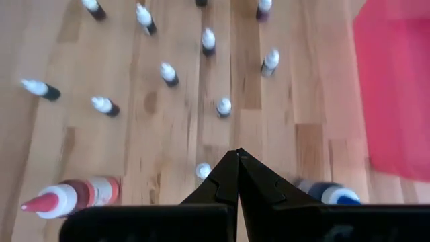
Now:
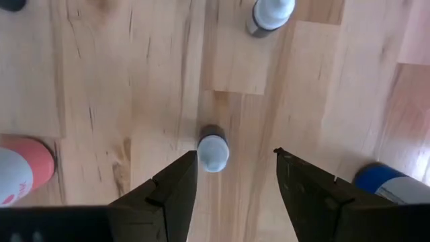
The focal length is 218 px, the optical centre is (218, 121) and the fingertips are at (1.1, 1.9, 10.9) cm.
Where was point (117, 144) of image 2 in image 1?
[153, 177]
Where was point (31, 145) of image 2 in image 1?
[111, 179]
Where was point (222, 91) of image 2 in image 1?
[207, 144]
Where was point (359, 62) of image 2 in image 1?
[275, 125]
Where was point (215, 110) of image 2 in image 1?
[205, 155]
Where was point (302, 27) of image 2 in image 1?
[243, 111]
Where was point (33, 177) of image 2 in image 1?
[111, 195]
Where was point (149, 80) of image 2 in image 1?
[171, 143]
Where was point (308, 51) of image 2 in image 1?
[248, 122]
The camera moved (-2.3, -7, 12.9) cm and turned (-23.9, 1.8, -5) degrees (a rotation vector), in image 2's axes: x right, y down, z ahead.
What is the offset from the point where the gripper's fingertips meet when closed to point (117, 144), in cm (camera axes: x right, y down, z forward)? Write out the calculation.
Same point in image 1: (153, 177)
Lens distortion: small
With the camera's turn undone = (153, 177) rotated by (23.9, -1.8, 5) degrees = (146, 79)
Shift in y = 79 - 144 = -65 px
Pixels from centre = 79 - 121 = -42 px
Depth = (focal length * move down - pixels from centre * move ahead) / shift = (218 * (-7) - (-42) * 12.9) / (-65) = (-1526 - (-541.8)) / (-65) = -984.2 / (-65) = 15.1 cm
Right of the camera = (x - centre x) * depth / focal length = (117 - 218) * 15.1 / 218 = -7.0 cm
Down from the camera = (y - centre y) * depth / focal length = (144 - 121) * 15.1 / 218 = 1.6 cm
Offset = (right, down, depth) - fingertips = (-7.0, 1.6, 15.1) - (1.1, 1.9, 10.9) = (-8.1, -0.3, 4.2) cm
Between the fingers? no
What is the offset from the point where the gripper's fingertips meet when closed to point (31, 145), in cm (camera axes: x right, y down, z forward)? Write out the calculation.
Same point in image 1: (111, 179)
Lens distortion: small
With the camera's turn undone = (111, 179) rotated by (23.9, -1.8, 5) degrees = (103, 77)
Shift in x = 103 - 31 = 72 px
Pixels from centre = 103 - 218 = -115 px
Depth = (focal length * move right - pixels from centre * move ahead) / shift = (218 * (-2.3) - (-115) * 12.9) / 72 = (-501.4 - (-1483.5)) / 72 = 982.1 / 72 = 13.6 cm
Right of the camera = (x - centre x) * depth / focal length = (31 - 218) * 13.6 / 218 = -11.7 cm
Down from the camera = (y - centre y) * depth / focal length = (145 - 121) * 13.6 / 218 = 1.5 cm
Offset = (right, down, depth) - fingertips = (-11.7, 1.5, 13.6) - (1.1, 1.9, 10.9) = (-12.8, -0.4, 2.7) cm
Between the fingers? no
